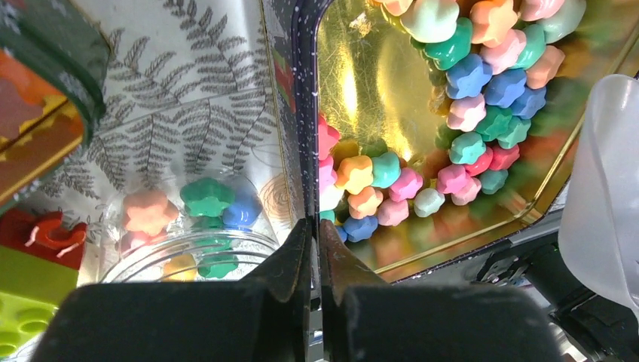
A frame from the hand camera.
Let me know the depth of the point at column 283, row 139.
Around 16.4 centimeters.
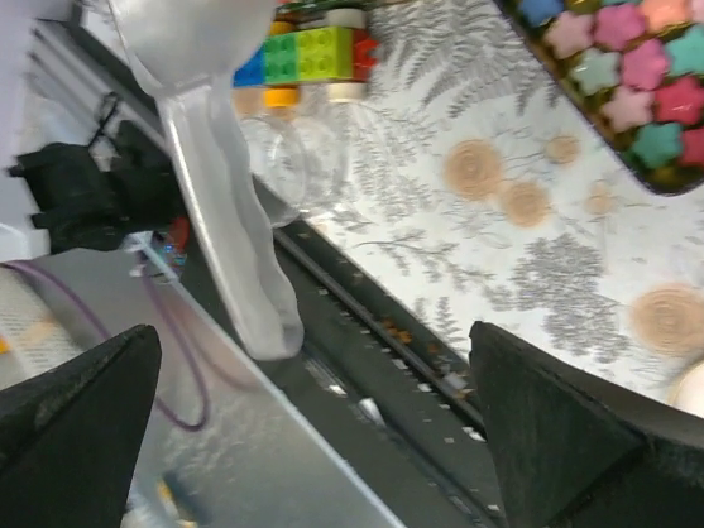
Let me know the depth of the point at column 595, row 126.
Around 30.9 centimeters.
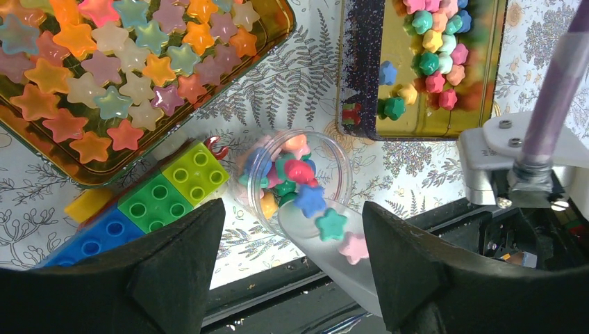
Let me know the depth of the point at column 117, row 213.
Around 17.5 centimeters.
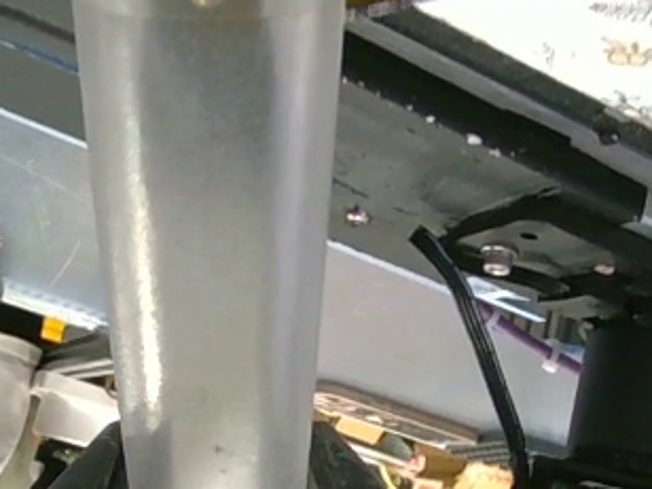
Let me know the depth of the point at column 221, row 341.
Around 9.4 centimeters.
